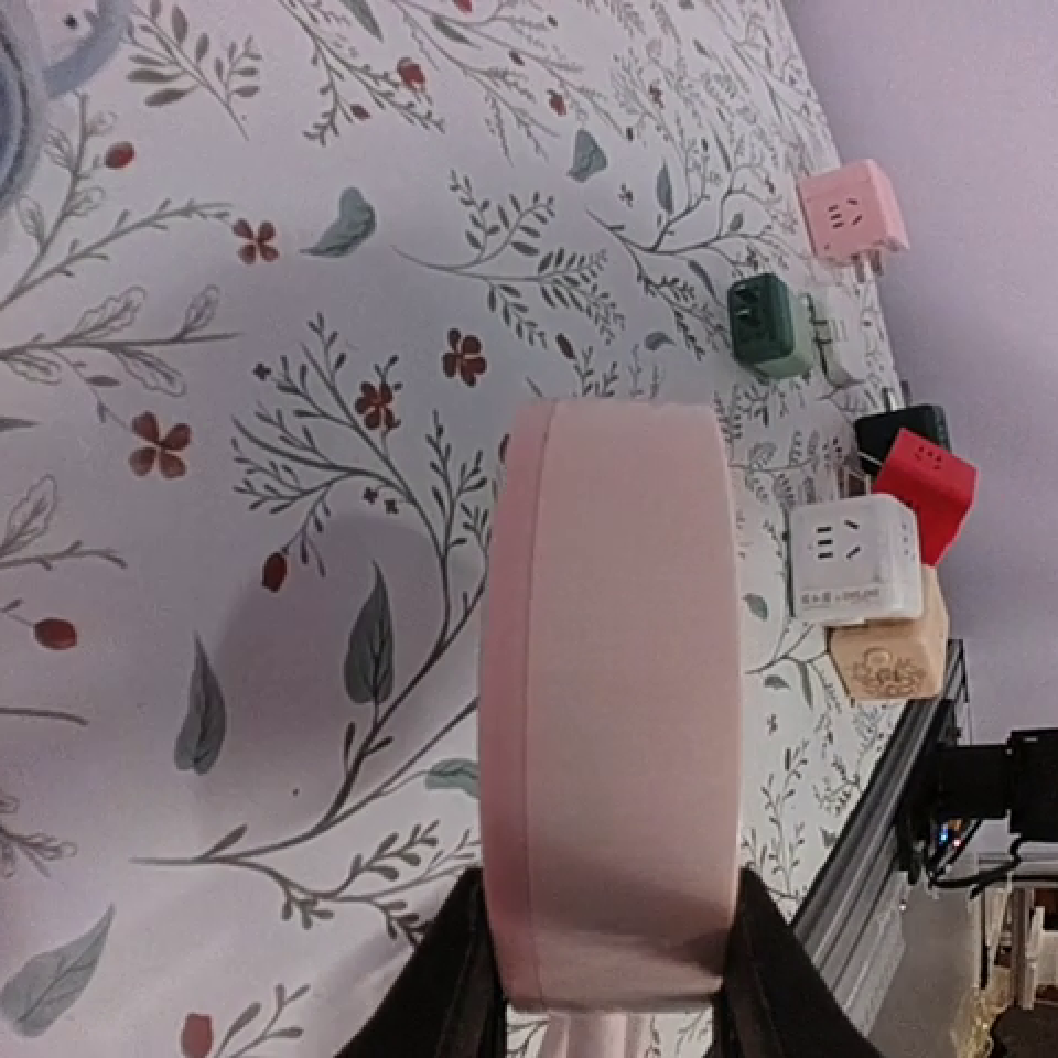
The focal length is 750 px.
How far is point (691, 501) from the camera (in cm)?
8.4
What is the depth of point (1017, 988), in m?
1.075
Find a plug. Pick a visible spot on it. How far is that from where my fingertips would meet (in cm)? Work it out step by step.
Where the fingertips would meet: pixel (608, 907), depth ≈ 9.3 cm
Plug: pixel (856, 556), depth ≈ 34.1 cm
Forward = object depth − fingertip depth = 34.1 − 9.3 = 24.8 cm
Right of the fingertips ≈ 11.7 cm
Down from the fingertips ≈ -3.5 cm
Straight-line distance = √(forward² + right² + down²) = √(24.8² + 11.7² + (-3.5)²) = 27.6 cm
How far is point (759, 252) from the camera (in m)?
0.401
